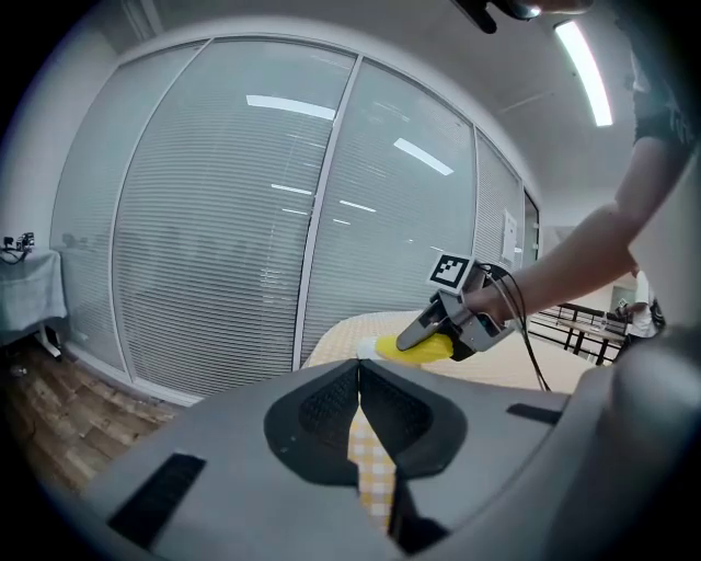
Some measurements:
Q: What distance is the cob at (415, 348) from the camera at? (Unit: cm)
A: It's roughly 25.9 cm from the lens.
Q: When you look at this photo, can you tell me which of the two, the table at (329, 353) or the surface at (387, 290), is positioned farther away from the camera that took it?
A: Farther: the surface at (387, 290)
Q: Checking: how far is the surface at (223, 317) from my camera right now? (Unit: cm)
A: About 60.5 cm.
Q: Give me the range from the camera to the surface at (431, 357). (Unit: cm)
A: I'd estimate 25.3 cm.
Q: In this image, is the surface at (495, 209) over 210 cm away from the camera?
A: no
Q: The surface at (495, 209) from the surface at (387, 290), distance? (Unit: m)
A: About 1.271 m apart.
